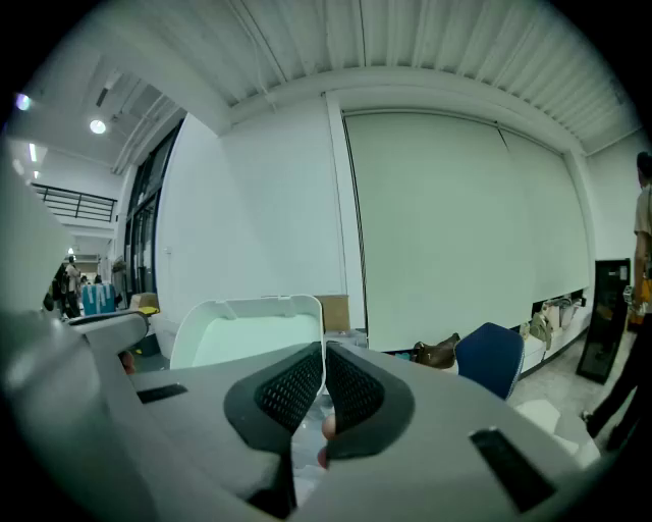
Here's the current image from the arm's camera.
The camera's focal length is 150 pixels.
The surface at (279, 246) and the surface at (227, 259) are 0.496 meters apart.
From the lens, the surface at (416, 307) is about 1.010 meters away.
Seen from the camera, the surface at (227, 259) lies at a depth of 1.127 meters.
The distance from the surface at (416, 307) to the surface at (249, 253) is 1.306 meters.
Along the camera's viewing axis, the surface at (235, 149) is 1.163 meters out.
